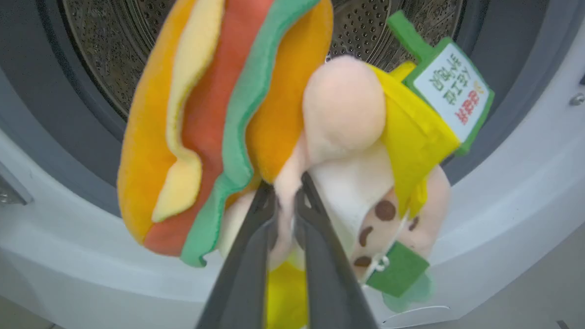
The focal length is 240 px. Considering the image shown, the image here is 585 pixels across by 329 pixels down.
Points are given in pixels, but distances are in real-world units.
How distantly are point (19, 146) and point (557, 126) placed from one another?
36.7 cm

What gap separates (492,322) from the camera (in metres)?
0.442

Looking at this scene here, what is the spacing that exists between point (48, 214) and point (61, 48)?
0.134m

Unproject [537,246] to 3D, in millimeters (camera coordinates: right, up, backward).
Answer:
(252, -84, -236)

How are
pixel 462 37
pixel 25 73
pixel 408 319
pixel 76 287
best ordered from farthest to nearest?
pixel 408 319 → pixel 76 287 → pixel 462 37 → pixel 25 73

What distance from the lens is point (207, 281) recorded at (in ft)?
0.877

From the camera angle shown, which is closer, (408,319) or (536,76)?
(536,76)

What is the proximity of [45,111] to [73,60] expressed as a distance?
0.059 meters

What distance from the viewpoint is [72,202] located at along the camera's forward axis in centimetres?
18.5

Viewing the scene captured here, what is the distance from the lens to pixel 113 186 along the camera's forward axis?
177 mm

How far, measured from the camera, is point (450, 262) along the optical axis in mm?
241

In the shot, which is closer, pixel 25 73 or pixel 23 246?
pixel 25 73

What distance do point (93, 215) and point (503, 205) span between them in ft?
1.175

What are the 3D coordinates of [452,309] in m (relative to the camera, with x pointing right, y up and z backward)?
(0.239, -0.217, -0.351)

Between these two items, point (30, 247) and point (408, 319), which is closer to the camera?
point (30, 247)

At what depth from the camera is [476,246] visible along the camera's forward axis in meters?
0.225

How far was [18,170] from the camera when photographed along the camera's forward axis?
0.527ft

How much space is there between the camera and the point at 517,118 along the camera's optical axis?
15.3 cm

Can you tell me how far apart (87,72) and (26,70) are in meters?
0.066

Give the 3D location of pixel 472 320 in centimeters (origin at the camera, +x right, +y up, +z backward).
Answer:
(34.8, -30.1, -44.8)

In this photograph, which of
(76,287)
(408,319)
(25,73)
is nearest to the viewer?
(25,73)

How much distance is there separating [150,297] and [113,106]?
0.201 meters

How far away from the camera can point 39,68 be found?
14.5 centimetres
